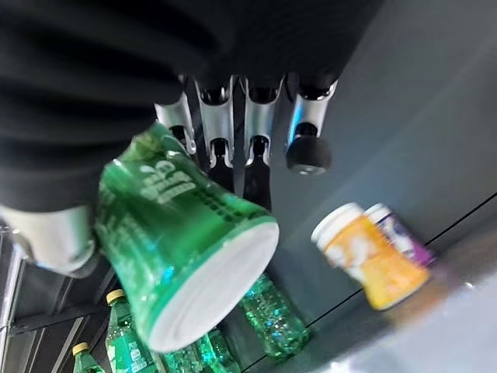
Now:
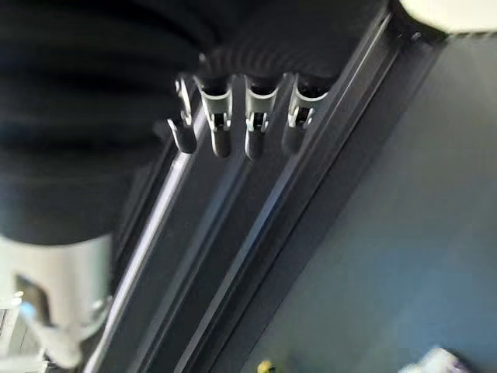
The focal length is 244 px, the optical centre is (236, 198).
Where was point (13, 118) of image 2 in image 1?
on the gripper
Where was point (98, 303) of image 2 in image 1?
moved
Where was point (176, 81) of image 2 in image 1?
on the gripper
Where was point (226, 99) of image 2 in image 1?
on the gripper
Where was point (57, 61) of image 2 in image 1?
on the gripper
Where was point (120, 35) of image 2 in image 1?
on the gripper
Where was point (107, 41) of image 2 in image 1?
on the gripper
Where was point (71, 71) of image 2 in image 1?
on the gripper
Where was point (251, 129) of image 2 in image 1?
moved
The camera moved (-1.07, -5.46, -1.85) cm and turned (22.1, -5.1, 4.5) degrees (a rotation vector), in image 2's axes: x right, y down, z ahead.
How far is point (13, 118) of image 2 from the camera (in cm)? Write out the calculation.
In image 1: it moves with the camera, so can't triangulate
Estimated depth ≈ 5.0 cm
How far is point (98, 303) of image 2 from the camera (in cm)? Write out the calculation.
In image 1: it moved, so can't triangulate
Estimated depth ≈ 15.2 cm
